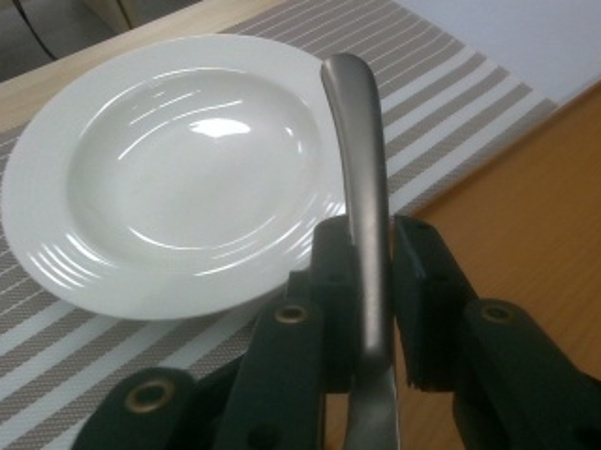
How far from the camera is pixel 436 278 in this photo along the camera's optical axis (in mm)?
75

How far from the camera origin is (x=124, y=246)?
0.24m

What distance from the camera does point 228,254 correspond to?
22.8cm

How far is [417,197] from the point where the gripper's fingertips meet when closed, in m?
0.16

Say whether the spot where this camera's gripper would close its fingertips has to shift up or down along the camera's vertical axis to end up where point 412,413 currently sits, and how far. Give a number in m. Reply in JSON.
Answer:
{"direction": "down", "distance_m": 0.083}

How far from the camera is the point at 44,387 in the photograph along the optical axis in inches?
8.42

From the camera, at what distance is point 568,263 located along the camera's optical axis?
223 millimetres

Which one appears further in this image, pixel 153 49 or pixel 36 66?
pixel 36 66

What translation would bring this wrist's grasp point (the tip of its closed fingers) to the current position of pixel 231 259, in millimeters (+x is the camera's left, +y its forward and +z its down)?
(54, 105, 11)

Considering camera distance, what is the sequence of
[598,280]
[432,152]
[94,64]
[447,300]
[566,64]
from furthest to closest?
[94,64], [566,64], [432,152], [598,280], [447,300]

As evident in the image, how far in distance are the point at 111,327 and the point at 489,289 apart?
0.680 ft

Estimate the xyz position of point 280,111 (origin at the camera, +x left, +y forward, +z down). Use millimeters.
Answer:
(13, 279, -77)

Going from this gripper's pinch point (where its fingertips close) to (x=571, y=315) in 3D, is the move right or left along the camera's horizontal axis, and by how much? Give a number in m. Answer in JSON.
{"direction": "right", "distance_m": 0.128}

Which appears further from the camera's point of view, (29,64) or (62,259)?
(29,64)

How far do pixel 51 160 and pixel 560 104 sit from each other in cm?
34.8

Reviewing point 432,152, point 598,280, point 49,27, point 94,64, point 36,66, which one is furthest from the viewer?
point 49,27

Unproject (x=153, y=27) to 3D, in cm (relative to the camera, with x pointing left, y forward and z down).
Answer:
(13.9, 39.7, -18.8)

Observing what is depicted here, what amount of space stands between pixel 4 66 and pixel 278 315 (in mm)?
1678

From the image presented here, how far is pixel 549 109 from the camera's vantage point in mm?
287

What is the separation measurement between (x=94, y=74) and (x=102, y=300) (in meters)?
0.17

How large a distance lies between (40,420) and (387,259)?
0.20 metres

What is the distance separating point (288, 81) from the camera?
276 mm

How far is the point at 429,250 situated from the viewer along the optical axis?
0.09 m

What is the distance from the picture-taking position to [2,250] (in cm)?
25.7

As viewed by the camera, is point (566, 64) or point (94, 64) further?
point (94, 64)

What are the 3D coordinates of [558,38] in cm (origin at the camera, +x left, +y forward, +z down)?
(-22.1, 33.0, -16.0)

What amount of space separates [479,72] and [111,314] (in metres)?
0.30
